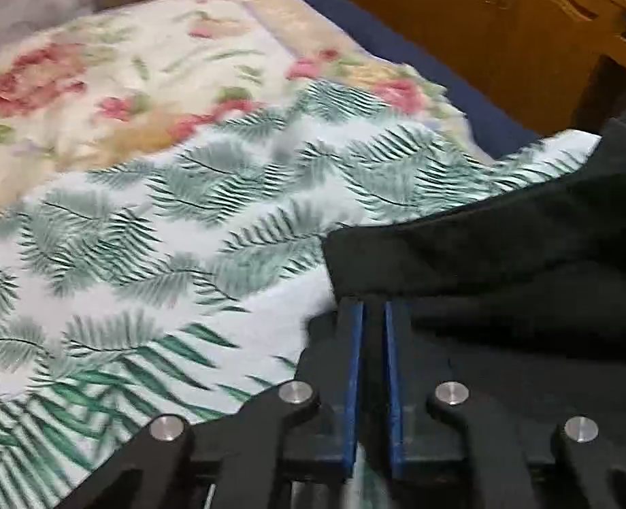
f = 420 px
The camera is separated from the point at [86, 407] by 13.5 centimeters.
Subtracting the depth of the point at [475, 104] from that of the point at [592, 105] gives 27.1 centimeters.
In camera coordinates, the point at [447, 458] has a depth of 6.8 centimeters.
